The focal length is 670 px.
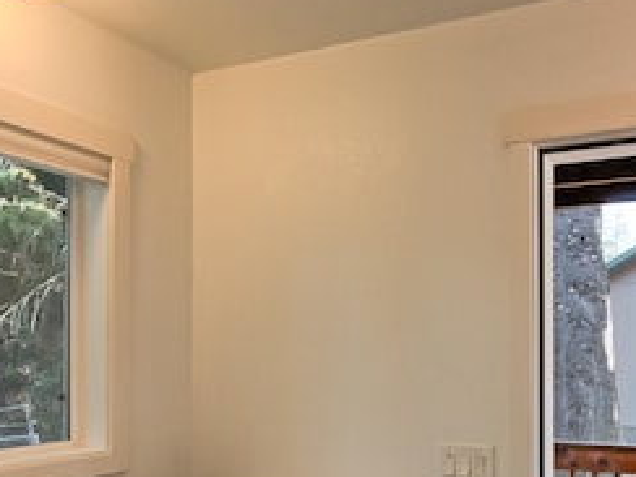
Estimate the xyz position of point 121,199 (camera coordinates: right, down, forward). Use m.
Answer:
(-0.54, -0.09, 2.16)

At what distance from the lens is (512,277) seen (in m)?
1.74

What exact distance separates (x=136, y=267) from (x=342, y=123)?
0.76m

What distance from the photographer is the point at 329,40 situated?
215cm

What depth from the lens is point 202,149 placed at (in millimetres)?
2423

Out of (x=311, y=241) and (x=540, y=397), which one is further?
(x=311, y=241)

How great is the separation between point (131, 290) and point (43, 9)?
765 millimetres

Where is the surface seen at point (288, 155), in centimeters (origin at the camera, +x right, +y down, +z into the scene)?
(-7, -24, 223)

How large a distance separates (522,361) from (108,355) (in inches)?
46.9

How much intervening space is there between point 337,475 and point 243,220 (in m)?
0.88

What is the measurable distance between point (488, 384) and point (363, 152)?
0.78m

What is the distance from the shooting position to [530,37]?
72.3 inches

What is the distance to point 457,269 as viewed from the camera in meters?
1.85

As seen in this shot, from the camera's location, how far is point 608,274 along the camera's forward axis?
6040 mm

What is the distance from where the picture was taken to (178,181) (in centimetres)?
238

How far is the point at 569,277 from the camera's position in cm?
583

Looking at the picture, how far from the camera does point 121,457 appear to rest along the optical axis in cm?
203

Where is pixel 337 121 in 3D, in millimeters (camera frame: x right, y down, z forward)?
(85, -334, 2139)

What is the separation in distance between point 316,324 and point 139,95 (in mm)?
875
